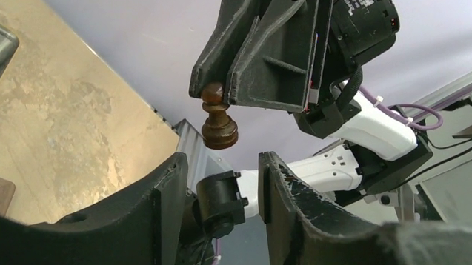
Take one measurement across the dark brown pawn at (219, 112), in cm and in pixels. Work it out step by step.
Actual size ≈ 2.8 cm
Endpoints: (219, 83), (219, 149)
Size in the image = 149 - 83 = 66 px
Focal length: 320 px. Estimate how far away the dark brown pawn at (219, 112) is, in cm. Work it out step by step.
Depth = focal length × actual size / size in the image = 320 × 2.8 / 66 = 13.6 cm
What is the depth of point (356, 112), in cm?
34.0
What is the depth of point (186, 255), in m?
0.529
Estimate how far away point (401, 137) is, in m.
0.437
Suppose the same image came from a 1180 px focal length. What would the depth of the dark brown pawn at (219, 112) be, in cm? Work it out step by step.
Depth = focal length × actual size / size in the image = 1180 × 2.8 / 66 = 50.1 cm
